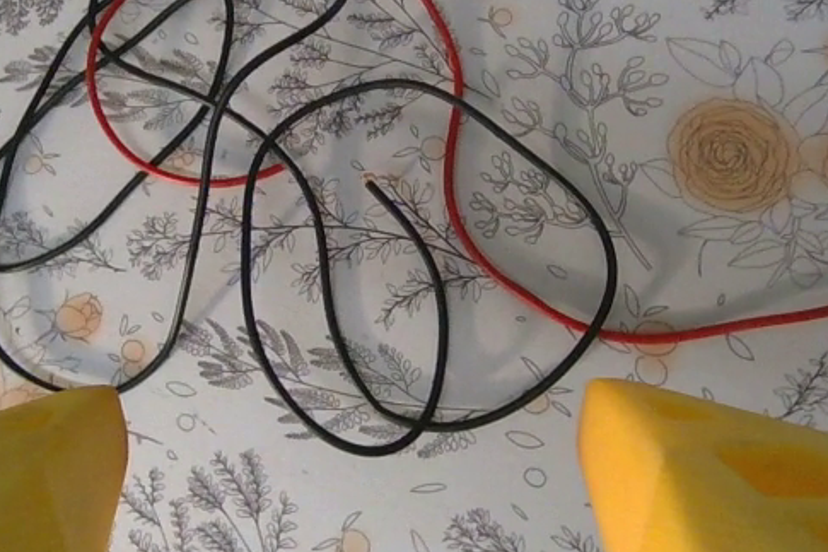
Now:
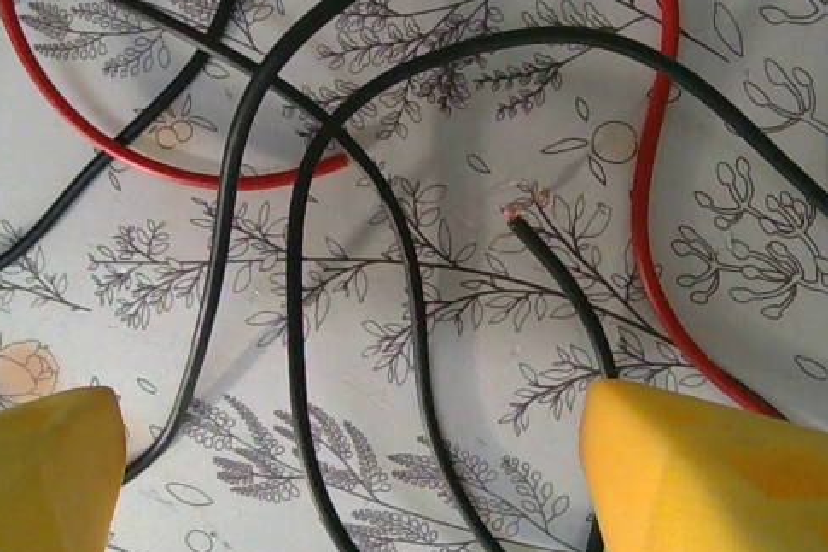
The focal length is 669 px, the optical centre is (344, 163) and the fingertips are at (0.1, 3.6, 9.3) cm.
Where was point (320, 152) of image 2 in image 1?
[262, 157]
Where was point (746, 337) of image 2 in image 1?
[517, 256]
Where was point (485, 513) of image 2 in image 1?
[369, 384]
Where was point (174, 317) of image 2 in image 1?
[177, 271]
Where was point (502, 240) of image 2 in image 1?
[373, 208]
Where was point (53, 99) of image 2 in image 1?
[114, 142]
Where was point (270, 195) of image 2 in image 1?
[237, 191]
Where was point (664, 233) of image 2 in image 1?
[465, 197]
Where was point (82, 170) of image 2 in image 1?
[127, 184]
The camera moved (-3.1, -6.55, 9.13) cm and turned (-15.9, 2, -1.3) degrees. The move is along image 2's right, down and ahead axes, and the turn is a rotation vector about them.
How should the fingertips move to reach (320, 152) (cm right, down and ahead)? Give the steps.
In image 1: (262, 157)
Lens distortion: small
Corrected for the turn = (262, 157) rotated by (15.9, -2, 1.3) degrees = (236, -37)
Disparity in y = -37 − 152 = -189 px
Pixels from centre = -37 − 163 = -200 px
Depth = (focal length × move down − pixels from centre × move ahead) ÷ disparity = (669 × (-6.55) − (-200) × 9.13) ÷ (-189) = (-4381.95 − (-1826)) ÷ (-189) = -2555.95 ÷ (-189) = 13.5 cm
Right of the camera = (x − centre x) × depth ÷ focal length = (320 − 344) × 13.5 ÷ 669 = -0.5 cm
Down from the camera = (y − centre y) × depth ÷ focal length = (152 − 163) × 13.5 ÷ 669 = -0.2 cm
Offset = (right, down, depth) − fingertips = (-0.5, -0.2, 13.5) − (0.1, 3.6, 9.3) = (-0.6, -3.8, 4.2) cm
Between the fingers? no
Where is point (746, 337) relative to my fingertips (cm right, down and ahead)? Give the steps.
In image 1: (517, 256)
Lens distortion: small
Corrected for the turn = (517, 256) rotated by (15.9, -2, 1.3) degrees = (492, 73)
Disparity in y = 73 − 337 = -264 px
Pixels from centre = 73 − 163 = -90 px
Depth = (focal length × move down − pixels from centre × move ahead) ÷ disparity = (669 × (-6.55) − (-90) × 9.13) ÷ (-264) = (-4381.95 − (-821.7)) ÷ (-264) = -3560.25 ÷ (-264) = 13.5 cm
Right of the camera = (x − centre x) × depth ÷ focal length = (746 − 344) × 13.5 ÷ 669 = 8.1 cm
Down from the camera = (y − centre y) × depth ÷ focal length = (337 − 163) × 13.5 ÷ 669 = 3.5 cm
Offset = (right, down, depth) − fingertips = (8.1, 3.5, 13.5) − (0.1, 3.6, 9.3) = (8.0, -0.1, 4.2) cm
Between the fingers? no
